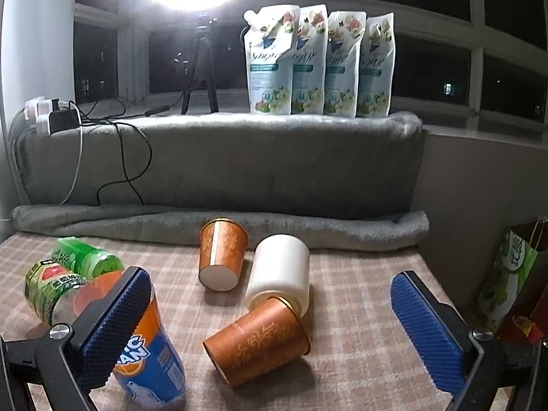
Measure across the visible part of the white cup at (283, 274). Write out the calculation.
Actual span ≈ 6.6 cm
Edges: (250, 269), (308, 278)
Span in the image = √((308 − 250)² + (278 − 269)²) = 59 px
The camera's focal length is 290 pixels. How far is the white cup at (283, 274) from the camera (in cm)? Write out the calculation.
Depth = focal length × actual span / span in the image = 290 × 6.6 / 59 = 32.4 cm
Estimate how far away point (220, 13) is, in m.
1.026
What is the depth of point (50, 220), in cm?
45.1
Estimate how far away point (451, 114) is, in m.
1.134
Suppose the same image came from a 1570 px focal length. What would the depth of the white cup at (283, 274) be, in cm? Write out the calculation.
Depth = focal length × actual span / span in the image = 1570 × 6.6 / 59 = 175.6 cm
